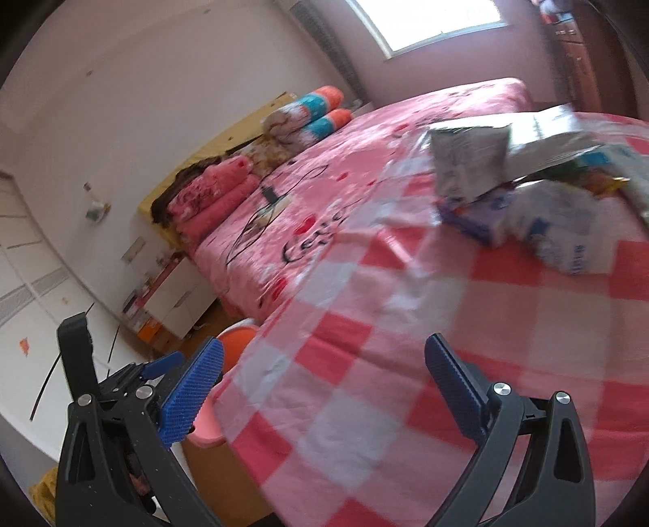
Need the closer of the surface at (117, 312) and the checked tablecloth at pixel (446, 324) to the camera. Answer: the checked tablecloth at pixel (446, 324)
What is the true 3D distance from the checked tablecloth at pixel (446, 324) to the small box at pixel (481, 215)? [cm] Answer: 8.7cm
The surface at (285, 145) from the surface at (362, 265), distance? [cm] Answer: 188.7cm
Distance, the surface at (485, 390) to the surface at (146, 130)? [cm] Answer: 242.2cm
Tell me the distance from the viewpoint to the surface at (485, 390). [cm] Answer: 6.5cm
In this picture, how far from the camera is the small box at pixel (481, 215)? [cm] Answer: 16.0cm
